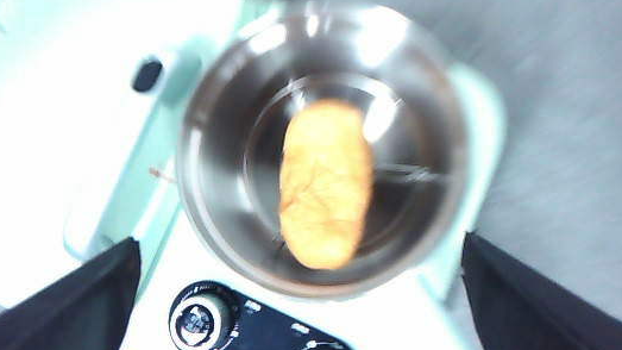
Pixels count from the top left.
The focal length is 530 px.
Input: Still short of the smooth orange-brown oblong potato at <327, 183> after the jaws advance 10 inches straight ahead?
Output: No
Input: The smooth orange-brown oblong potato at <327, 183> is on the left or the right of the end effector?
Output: right
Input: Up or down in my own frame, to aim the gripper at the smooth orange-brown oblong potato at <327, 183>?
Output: Down
